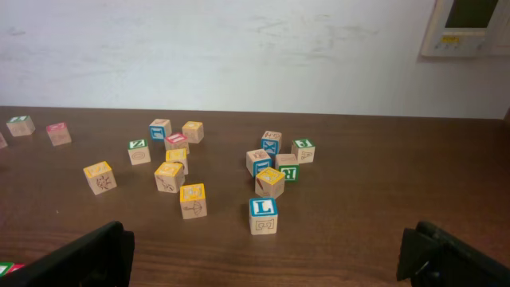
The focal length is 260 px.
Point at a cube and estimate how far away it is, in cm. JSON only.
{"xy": [98, 171], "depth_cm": 37.0}
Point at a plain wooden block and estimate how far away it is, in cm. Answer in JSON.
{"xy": [194, 127], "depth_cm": 50.0}
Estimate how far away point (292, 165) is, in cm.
39.1
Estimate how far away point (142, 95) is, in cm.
63.2
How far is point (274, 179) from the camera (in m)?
0.36
